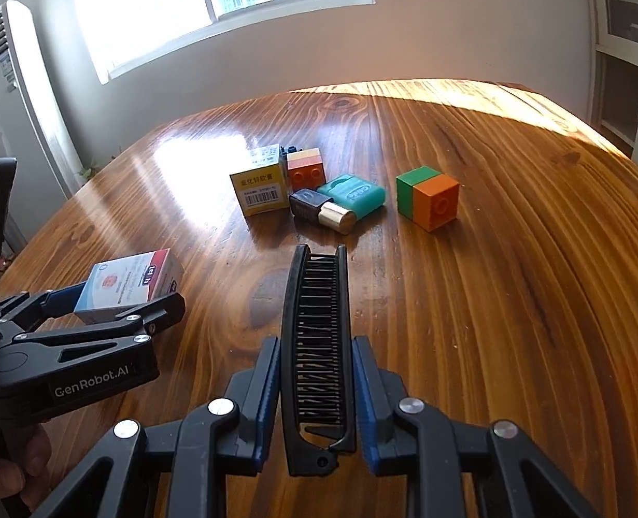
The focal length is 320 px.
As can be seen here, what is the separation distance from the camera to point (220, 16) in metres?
1.044

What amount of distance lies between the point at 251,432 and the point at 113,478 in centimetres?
3.7

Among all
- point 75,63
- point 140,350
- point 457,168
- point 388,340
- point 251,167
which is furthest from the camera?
point 75,63

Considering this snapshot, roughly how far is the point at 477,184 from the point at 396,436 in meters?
0.257

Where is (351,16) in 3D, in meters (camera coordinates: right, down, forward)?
(0.125, -0.903, 0.933)

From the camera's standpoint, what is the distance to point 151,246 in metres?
0.280

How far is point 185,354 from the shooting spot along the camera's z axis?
179mm

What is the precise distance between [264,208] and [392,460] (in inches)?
9.54

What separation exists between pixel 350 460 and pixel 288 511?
0.119ft

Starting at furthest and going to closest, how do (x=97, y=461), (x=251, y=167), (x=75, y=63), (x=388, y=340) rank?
(x=75, y=63) > (x=251, y=167) > (x=388, y=340) > (x=97, y=461)

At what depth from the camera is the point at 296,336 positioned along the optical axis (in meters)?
0.117

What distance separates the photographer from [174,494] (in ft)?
0.150

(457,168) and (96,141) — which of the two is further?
(96,141)

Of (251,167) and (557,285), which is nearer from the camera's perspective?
(557,285)

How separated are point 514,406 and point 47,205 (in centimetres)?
188.8

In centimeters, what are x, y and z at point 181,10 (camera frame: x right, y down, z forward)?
(-60.7, -112.1, 101.0)

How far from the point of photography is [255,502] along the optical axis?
0.110m

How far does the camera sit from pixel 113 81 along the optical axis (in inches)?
45.91

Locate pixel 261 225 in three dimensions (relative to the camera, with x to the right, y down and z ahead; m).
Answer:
(-0.048, -0.029, 0.268)

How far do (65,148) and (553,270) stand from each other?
1916 mm

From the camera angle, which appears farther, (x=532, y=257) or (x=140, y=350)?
(x=532, y=257)

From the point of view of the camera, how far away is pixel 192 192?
1.158ft

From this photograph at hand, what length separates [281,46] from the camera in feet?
3.432
